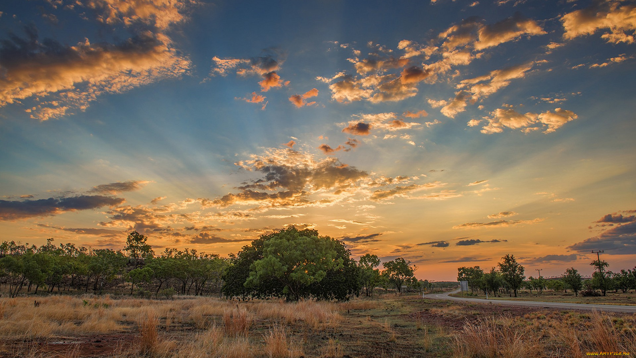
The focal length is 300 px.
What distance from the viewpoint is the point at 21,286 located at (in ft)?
167

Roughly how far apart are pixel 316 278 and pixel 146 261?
193 ft

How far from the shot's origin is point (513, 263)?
71625mm

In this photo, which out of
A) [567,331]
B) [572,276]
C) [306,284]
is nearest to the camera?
[567,331]

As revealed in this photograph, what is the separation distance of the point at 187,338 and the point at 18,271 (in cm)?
5604

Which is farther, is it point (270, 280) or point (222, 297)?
point (222, 297)

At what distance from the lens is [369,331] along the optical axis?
589 inches

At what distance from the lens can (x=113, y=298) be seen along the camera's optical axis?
44.2 m

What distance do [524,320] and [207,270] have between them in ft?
212

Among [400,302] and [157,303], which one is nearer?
[157,303]

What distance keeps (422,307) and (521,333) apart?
26.5 meters

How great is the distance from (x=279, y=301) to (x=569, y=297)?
5282 cm

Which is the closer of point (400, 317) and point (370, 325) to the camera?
point (370, 325)

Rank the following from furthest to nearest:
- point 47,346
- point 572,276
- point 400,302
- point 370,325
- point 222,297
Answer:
point 572,276 > point 222,297 > point 400,302 > point 370,325 > point 47,346

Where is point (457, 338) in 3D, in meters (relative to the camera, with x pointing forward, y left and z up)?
(9.92, -4.56, -5.23)

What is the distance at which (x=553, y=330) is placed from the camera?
38.5 feet

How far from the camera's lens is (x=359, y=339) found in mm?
12938

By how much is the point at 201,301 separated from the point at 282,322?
73.3 feet

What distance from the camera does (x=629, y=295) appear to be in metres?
50.4

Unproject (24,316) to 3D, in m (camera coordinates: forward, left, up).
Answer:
(13.64, 13.22, -6.16)

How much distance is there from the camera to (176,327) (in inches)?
598

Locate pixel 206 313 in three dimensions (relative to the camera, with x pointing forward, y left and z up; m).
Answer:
(21.77, 8.00, -9.64)

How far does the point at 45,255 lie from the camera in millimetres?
51656
